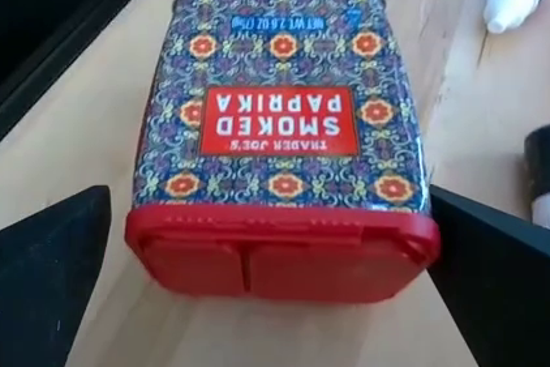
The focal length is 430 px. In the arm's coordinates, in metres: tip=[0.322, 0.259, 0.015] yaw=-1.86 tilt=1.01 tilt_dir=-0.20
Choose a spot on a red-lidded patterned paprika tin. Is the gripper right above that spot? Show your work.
Red-lidded patterned paprika tin: at (280, 137)
Spot straight below the gripper: (270, 207)
Offset right in the picture ~ 0.004 m
Offset up in the picture ~ 0.007 m
Picture right, in the arm's axes = (cos(yaw), sin(yaw)) = (cos(-1.86), sin(-1.86)) = (-0.285, -0.958)
Picture up, in the arm's axes = (-sin(yaw), cos(yaw)) = (0.958, -0.285)
Move = offset right * picture right + offset up * picture up = 0.004 * (-0.285, -0.958) + 0.007 * (0.958, -0.285) = (0.006, -0.006) m
Goal = tip + move = (0.322, 0.259) + (0.006, -0.006) = (0.328, 0.253) m
Distance to move = sqrt(0.006**2 + (-0.006)**2) = 0.008 m
Lined up (within 0.02 m)? 0.008 < 0.02, so yes
